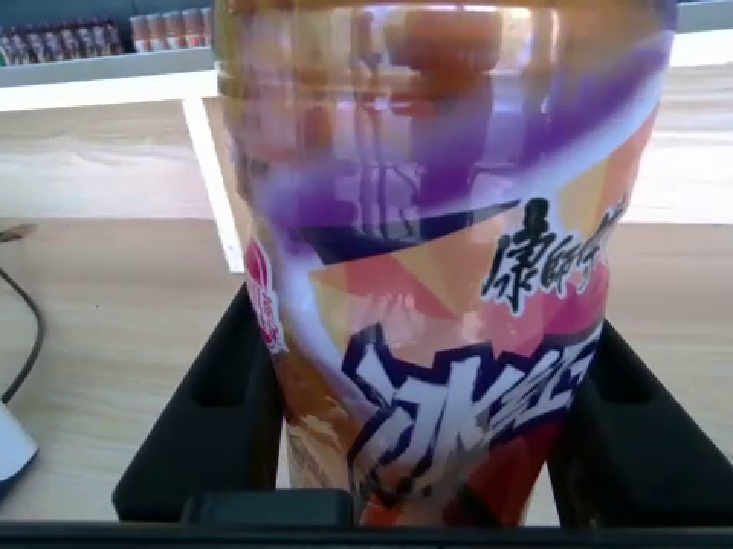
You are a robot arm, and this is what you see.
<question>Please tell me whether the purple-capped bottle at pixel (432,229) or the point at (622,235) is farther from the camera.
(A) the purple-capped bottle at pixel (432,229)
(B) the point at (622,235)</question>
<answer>B</answer>
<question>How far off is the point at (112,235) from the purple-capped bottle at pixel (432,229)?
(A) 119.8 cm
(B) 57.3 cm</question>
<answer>B</answer>
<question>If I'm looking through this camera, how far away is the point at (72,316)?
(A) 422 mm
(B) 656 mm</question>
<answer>A</answer>
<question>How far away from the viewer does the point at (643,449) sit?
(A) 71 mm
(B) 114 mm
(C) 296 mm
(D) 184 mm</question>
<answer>A</answer>
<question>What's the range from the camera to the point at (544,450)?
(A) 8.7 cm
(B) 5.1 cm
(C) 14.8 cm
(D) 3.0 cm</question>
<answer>A</answer>
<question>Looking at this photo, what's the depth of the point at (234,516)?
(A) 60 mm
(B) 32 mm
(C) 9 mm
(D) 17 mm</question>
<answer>A</answer>
